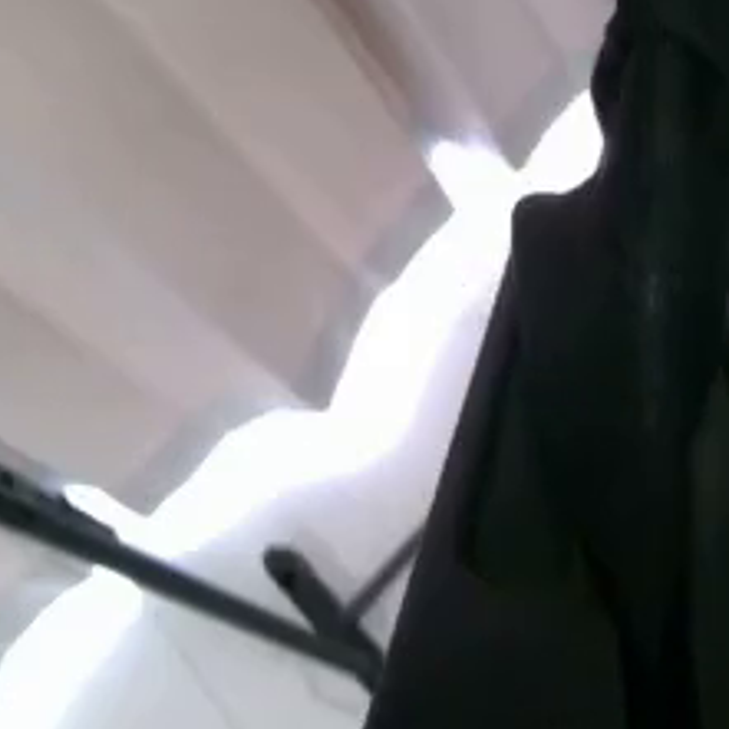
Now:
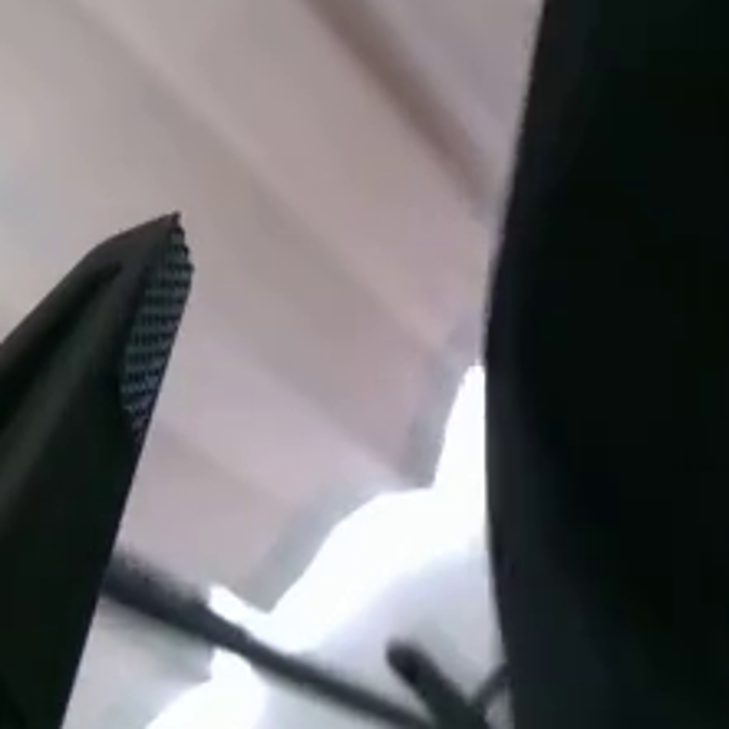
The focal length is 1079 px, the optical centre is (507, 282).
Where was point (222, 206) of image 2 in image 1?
[128, 107]
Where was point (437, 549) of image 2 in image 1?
[332, 467]
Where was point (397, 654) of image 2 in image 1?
[275, 562]
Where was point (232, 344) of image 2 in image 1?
[126, 245]
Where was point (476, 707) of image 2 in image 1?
[351, 614]
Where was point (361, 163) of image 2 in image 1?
[273, 66]
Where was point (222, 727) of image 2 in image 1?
[97, 632]
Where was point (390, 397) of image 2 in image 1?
[290, 309]
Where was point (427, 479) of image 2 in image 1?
[323, 400]
